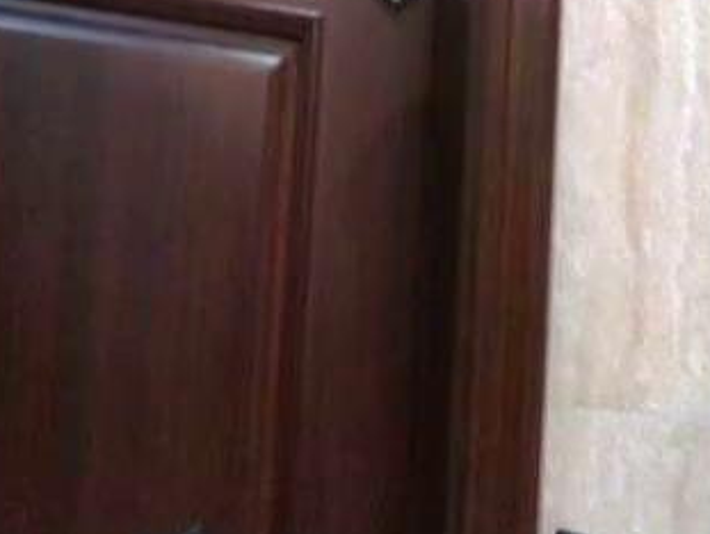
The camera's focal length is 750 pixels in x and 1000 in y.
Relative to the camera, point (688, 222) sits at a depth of 26.4 inches.
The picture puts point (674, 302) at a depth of 26.1 inches.
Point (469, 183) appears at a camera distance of 25.0 inches.
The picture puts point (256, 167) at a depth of 27.5 inches.
